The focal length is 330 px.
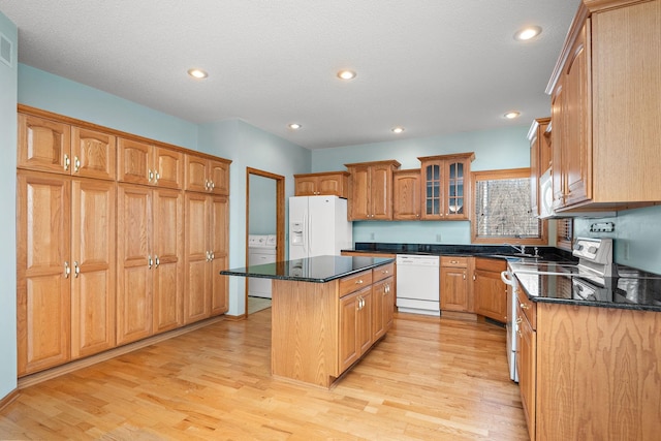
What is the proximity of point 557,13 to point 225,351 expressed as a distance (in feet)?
12.6

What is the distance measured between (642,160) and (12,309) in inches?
153

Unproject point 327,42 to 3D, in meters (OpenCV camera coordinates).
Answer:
(-0.02, -1.37, 2.58)

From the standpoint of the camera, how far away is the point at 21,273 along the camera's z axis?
2500mm

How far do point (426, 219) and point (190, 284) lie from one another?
3380 mm

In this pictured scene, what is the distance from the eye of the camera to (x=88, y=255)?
295 cm

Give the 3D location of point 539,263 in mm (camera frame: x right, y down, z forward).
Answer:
(1925, 399, 3074)

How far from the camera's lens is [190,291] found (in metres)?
3.93

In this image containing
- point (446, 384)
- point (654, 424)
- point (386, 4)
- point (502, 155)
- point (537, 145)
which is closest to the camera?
point (654, 424)

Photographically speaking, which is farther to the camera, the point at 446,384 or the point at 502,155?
the point at 502,155

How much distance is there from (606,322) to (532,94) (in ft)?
9.35

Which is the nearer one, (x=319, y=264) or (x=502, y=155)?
(x=319, y=264)

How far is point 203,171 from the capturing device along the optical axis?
411 cm

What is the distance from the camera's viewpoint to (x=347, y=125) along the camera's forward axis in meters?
4.71

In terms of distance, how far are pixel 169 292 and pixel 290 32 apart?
2.91 metres

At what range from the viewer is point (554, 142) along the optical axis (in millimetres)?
2381

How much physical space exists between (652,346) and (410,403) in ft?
4.65

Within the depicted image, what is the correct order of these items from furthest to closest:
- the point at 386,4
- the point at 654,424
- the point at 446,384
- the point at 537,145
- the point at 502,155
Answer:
1. the point at 502,155
2. the point at 537,145
3. the point at 446,384
4. the point at 386,4
5. the point at 654,424

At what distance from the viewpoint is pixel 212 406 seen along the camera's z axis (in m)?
2.31

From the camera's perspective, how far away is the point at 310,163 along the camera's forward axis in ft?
20.6

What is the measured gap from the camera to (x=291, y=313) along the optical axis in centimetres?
269

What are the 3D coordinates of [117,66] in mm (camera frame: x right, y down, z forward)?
(-1892, -1365, 2963)

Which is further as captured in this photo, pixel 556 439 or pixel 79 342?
pixel 79 342
